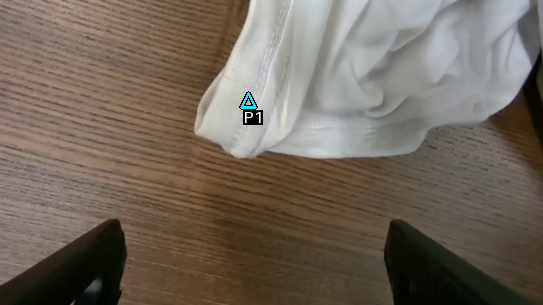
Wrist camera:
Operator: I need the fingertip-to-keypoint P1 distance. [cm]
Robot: 6.1
